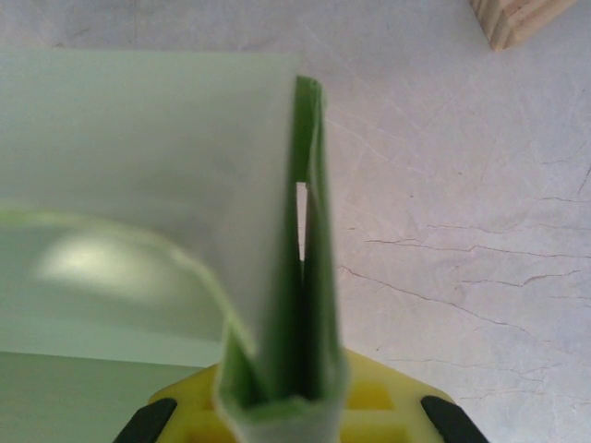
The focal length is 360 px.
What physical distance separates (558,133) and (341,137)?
3.77 inches

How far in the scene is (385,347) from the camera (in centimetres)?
17.3

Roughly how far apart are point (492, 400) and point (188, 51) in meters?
0.218

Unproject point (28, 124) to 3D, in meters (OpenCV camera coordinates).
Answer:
(-0.094, -0.035, 0.128)

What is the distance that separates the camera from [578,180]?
162 millimetres

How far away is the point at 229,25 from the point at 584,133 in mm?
155

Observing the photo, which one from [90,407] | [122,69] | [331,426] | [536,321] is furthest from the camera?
[536,321]

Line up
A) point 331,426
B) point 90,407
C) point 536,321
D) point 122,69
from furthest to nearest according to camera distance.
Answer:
point 536,321 > point 90,407 > point 122,69 > point 331,426

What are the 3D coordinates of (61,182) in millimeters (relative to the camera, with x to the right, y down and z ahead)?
(-83, -15, 130)

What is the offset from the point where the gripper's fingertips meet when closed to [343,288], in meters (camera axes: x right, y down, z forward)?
(0.022, -0.006, 0.070)

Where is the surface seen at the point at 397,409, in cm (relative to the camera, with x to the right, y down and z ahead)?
(1.8, 3.1, 6.0)

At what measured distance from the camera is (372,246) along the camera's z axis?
0.521 feet

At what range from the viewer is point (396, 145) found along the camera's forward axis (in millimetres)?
149

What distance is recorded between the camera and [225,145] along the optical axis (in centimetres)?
12.9

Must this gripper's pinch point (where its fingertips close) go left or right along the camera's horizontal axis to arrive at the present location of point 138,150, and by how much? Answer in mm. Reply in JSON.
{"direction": "left", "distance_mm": 58}

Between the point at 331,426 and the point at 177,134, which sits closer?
the point at 331,426

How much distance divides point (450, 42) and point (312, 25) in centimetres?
5.5

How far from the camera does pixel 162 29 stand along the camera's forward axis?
0.423 ft

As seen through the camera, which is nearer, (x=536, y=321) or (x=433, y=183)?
(x=433, y=183)

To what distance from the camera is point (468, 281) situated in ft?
0.553

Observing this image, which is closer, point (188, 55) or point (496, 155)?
point (188, 55)

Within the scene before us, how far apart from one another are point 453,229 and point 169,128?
126 millimetres

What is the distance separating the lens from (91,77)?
0.426 ft

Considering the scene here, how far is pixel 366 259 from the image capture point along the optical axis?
160 millimetres

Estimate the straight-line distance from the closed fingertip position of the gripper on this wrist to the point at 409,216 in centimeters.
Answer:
9.0

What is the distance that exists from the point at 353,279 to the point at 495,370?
94 mm

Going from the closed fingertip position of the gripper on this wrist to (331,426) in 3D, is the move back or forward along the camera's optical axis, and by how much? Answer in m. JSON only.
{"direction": "back", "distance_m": 0.036}
